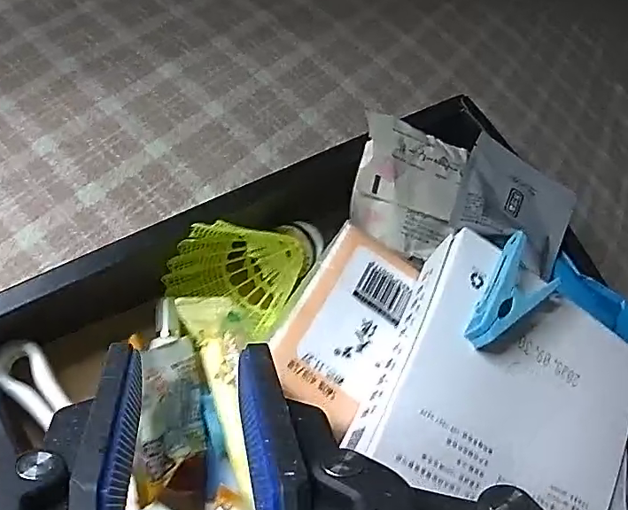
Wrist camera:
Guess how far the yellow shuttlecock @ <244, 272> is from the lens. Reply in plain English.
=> Estimated at 21.7 centimetres.
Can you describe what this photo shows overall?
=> A dark open box holding a jumble of small items, including cartons, packets and a badminton birdie, sits on a checked surface. The two jaws of a gripper reach in from the bottom of the picture.
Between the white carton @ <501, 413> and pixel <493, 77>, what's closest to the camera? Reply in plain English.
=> The white carton @ <501, 413> is closest.
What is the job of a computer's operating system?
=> It manages the computer's hardware and lets other programs run on it.
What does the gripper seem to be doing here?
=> It seems to be reaching into the box to pick up one of the items.
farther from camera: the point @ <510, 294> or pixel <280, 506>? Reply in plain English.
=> the point @ <510, 294>
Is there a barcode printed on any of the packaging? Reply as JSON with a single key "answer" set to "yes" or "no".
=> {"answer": "yes"}
